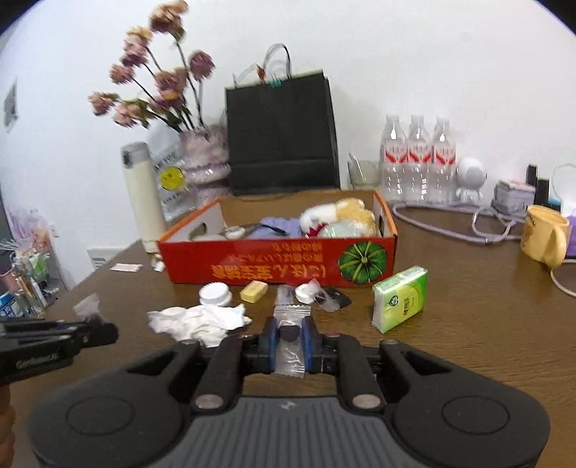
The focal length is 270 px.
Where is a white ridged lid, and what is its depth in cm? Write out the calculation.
Location: (215, 294)
Opposite edges: (198, 294), (232, 294)
Size in the image = 232 − 198 = 34 px
True size ≈ 4.3 cm
Depth = focal length × true size ÷ size in the image = 270 × 4.3 ÷ 34 = 34.1 cm
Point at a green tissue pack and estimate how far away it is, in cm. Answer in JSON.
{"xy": [401, 299], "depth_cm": 24.2}
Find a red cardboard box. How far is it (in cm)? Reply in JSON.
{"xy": [277, 266], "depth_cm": 33.5}
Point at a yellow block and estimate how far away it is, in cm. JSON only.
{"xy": [254, 291], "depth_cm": 33.0}
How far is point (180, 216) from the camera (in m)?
0.75
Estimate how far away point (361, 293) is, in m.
0.32
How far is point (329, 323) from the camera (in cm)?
27.8
